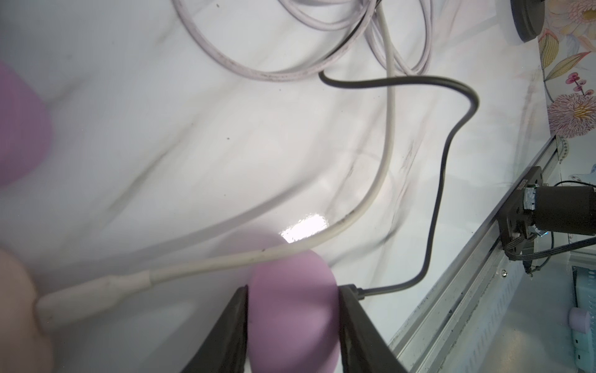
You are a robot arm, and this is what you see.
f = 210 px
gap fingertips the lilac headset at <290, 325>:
1.9 centimeters
